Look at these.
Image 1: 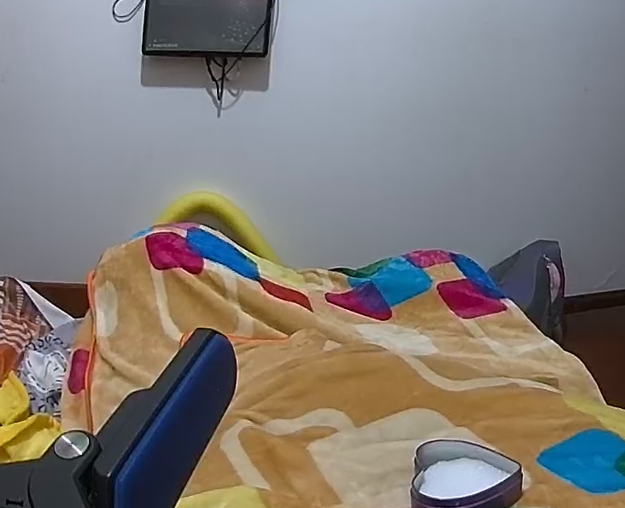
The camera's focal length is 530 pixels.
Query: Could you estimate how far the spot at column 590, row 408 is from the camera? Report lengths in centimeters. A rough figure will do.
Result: About 53 cm.
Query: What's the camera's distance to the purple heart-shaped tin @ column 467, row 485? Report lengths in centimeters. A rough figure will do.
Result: About 42 cm.
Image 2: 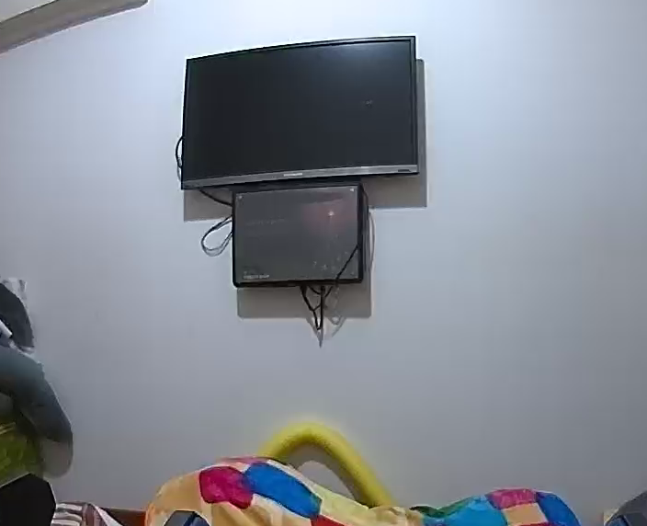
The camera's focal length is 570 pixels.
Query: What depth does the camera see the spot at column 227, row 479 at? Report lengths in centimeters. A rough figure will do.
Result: About 90 cm.
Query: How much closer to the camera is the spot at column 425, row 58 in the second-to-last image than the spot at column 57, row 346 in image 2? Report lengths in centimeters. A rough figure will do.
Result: 28 cm.
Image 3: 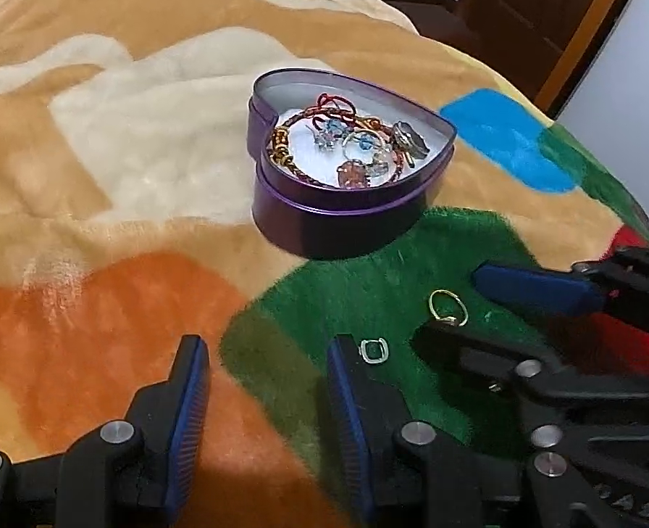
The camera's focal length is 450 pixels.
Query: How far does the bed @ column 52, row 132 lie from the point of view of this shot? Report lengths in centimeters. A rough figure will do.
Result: About 18 cm.
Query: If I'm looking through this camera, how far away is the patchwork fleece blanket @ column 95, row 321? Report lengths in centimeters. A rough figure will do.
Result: About 13 cm.
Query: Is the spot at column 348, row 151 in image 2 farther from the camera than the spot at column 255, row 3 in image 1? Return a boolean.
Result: True
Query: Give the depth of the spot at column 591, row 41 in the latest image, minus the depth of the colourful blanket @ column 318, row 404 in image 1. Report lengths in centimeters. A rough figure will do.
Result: 35 cm.
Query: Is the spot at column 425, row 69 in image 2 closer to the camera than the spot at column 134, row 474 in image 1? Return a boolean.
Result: False
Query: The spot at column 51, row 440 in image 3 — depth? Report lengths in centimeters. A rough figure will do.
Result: About 9 cm.
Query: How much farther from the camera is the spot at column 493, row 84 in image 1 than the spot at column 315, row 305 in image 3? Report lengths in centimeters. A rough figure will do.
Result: 149 cm.
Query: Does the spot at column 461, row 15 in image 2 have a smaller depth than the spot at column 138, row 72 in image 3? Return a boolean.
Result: False
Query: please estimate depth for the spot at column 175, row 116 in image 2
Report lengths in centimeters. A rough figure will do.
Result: About 184 cm.
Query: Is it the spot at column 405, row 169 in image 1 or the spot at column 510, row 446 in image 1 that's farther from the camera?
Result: The spot at column 405, row 169 in image 1.
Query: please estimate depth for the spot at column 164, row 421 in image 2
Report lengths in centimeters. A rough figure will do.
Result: About 180 cm.
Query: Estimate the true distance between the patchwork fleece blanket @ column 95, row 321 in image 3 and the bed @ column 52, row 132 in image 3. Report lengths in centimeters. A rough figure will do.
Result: About 11 cm.
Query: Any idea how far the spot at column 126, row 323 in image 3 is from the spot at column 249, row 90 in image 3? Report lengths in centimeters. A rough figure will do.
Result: About 16 cm.
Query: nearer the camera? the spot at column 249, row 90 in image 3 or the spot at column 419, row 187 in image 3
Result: The spot at column 419, row 187 in image 3.
